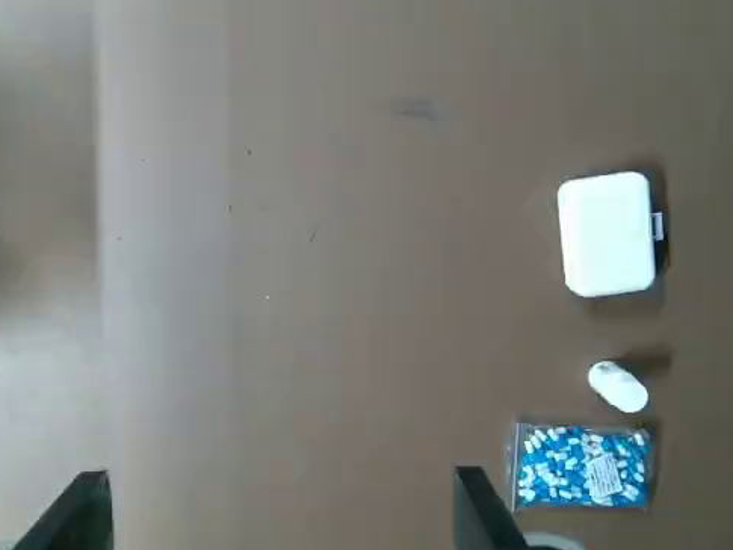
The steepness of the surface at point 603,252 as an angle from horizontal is 2°.
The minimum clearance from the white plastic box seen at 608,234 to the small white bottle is 2.8 inches.
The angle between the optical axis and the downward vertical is 9°.
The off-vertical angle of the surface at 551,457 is 86°.
